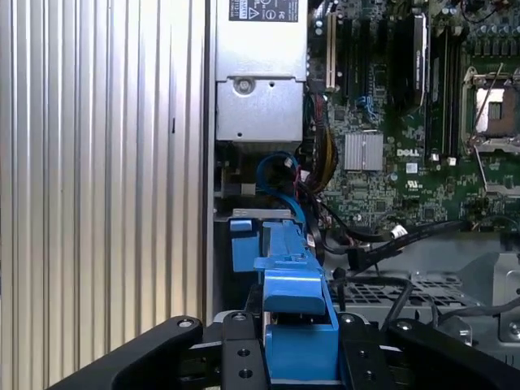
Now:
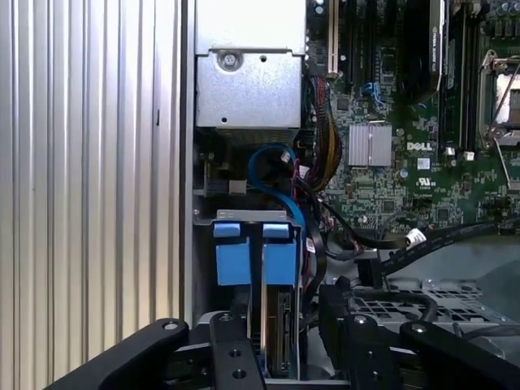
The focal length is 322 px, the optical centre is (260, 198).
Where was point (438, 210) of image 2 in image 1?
[425, 210]
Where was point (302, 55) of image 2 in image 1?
[304, 81]
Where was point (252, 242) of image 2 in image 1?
[261, 236]
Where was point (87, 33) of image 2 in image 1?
[110, 50]
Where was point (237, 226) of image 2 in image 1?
[249, 222]
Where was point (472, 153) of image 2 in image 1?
[454, 159]
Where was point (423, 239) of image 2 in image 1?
[405, 233]
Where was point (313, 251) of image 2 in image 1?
[313, 245]
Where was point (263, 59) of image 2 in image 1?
[272, 85]
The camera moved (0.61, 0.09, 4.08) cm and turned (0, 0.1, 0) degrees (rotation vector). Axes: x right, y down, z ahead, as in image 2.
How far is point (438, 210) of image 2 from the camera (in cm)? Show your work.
Same point in image 1: (425, 210)
Lens distortion: small
Corrected for the turn = (425, 210) rotated by (0, -0.1, 0) degrees = (424, 210)
Disparity in x = 424 - 438 = -14 px
Pixels from centre = 424 - 260 = 164 px
Depth = (focal length × move right - pixels from centre × move ahead) / disparity = (322 × 0.61 - 164 × 4.08) / (-14) = (196.42 - 669.12) / (-14) = -472.7 / (-14) = 33.8 cm
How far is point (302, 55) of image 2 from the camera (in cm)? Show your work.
Same point in image 1: (304, 81)
Lens distortion: small
Corrected for the turn = (304, 81) rotated by (0, -0.1, 0) degrees = (303, 81)
Disparity in y = 81 - 55 = 26 px
Pixels from centre = 81 - 198 = -117 px
Depth = (focal length × move down - pixels from centre × move ahead) / disparity = (322 × 0.09 - (-117) × 4.08) / 26 = (28.98 - (-477.36)) / 26 = 506.34 / 26 = 19.5 cm
